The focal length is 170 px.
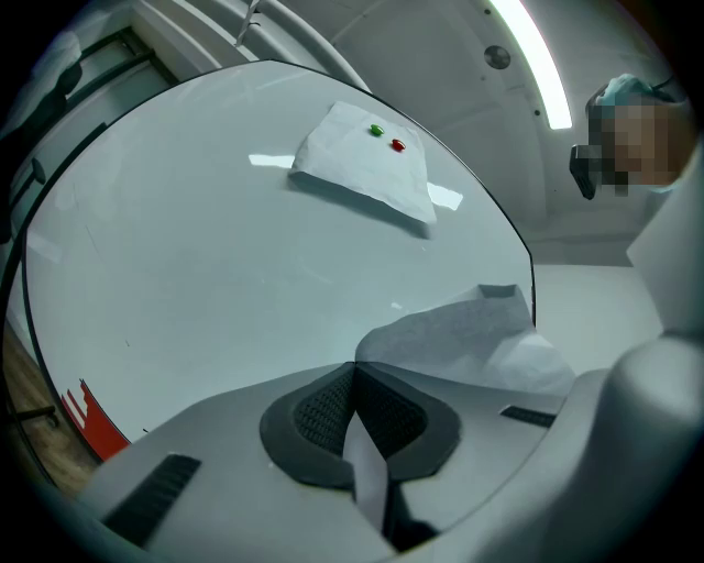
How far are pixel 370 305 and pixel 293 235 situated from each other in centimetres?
9.9

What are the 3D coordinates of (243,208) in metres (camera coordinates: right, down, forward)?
(-0.107, -0.071, 0.137)

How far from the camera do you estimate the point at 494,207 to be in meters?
0.377

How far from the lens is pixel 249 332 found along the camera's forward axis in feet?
0.378

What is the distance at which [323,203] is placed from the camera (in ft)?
0.558

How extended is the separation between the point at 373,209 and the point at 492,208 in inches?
16.58

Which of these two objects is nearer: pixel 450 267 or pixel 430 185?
pixel 450 267

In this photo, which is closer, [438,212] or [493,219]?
[438,212]

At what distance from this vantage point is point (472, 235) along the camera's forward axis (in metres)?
0.268

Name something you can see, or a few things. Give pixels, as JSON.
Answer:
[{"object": "sheet", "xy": [473, 342]}]

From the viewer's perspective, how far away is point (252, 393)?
0.113 m

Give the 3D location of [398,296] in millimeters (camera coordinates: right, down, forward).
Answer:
(48, 16, 173)

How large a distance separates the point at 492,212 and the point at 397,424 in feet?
1.718

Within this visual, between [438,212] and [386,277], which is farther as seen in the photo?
[438,212]

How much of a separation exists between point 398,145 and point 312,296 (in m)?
0.312

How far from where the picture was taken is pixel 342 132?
0.215 metres

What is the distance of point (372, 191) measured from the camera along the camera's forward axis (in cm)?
18.7

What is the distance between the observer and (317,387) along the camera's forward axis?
0.233 ft
